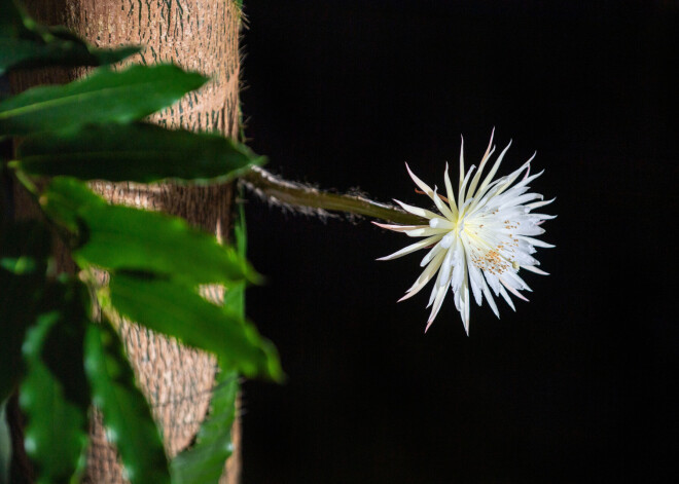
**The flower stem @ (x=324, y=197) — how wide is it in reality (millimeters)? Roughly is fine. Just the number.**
12

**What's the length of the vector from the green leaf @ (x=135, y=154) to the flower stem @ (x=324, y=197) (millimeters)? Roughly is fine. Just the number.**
163

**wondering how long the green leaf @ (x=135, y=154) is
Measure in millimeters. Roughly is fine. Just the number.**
129

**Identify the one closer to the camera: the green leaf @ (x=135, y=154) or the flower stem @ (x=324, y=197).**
green leaf

